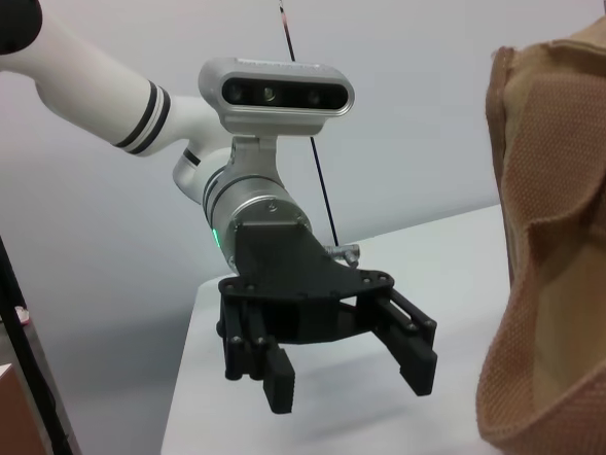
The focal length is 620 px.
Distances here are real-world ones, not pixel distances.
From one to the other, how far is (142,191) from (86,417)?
33.3 centimetres

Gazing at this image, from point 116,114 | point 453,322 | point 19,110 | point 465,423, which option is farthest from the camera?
point 19,110

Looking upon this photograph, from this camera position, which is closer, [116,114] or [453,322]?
[116,114]

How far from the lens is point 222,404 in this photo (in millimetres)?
514

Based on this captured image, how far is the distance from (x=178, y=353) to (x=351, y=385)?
1.418 ft

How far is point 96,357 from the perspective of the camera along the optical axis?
0.865 metres

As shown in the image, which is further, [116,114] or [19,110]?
[19,110]

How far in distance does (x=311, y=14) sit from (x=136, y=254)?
0.385 meters

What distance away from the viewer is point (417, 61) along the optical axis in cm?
81.0

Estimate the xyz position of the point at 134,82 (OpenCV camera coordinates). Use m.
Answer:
(-0.132, -0.114, 0.494)

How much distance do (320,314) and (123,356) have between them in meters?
0.603

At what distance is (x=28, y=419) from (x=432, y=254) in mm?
1098

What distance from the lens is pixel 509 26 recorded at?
0.807 m

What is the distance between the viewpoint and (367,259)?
2.491 ft

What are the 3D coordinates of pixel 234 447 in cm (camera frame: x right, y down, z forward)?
(-4.9, 15.8, 45.3)

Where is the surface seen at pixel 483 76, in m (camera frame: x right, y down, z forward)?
(0.237, -0.199, 0.819)

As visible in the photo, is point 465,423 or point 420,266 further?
point 420,266

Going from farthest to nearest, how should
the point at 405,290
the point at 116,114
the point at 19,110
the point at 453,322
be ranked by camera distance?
the point at 19,110, the point at 405,290, the point at 453,322, the point at 116,114

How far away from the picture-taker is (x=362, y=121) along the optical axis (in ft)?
2.699

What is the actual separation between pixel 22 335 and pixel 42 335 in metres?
1.052

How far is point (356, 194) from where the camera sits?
0.845 m

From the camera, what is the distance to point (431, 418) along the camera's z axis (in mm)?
432

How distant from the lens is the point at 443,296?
0.608 m
